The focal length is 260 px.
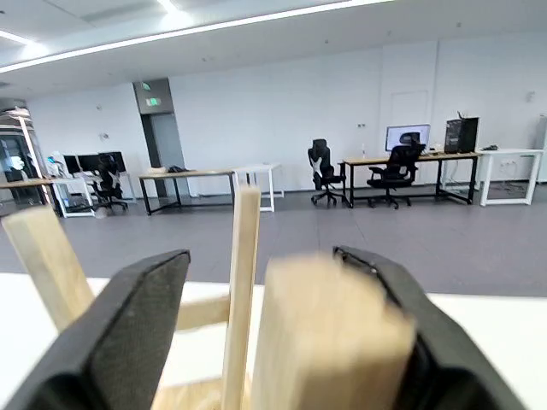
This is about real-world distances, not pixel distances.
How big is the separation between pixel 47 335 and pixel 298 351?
499mm

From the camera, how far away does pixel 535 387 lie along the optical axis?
0.253 metres

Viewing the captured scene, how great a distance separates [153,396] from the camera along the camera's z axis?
0.231 ft

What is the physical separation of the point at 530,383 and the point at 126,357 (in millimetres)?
384

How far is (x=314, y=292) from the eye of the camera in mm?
72

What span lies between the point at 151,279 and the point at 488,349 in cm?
38.9

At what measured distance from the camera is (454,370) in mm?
47

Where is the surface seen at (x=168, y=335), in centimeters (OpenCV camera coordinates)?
(-3.1, 3.4, 8.1)

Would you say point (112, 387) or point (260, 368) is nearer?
point (112, 387)

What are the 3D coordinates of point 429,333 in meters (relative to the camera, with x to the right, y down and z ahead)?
(0.034, 0.022, 0.055)

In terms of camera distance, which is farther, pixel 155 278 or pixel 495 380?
pixel 155 278

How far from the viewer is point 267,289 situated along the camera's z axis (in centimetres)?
8.3

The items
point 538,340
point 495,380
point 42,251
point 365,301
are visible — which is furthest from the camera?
point 538,340

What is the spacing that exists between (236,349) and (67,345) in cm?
10.7

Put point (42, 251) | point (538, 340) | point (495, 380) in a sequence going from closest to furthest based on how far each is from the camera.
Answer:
point (495, 380), point (42, 251), point (538, 340)

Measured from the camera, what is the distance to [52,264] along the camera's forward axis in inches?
4.75

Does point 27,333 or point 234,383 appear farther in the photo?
point 27,333

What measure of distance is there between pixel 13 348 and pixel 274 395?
0.496 m

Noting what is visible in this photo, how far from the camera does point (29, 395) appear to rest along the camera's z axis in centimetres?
4.5

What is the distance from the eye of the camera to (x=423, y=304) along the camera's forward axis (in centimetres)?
6.2

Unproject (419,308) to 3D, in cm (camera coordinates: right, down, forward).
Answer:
(3.5, 1.9, 6.1)

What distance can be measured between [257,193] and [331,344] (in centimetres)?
8.2

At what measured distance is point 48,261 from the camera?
0.119 m
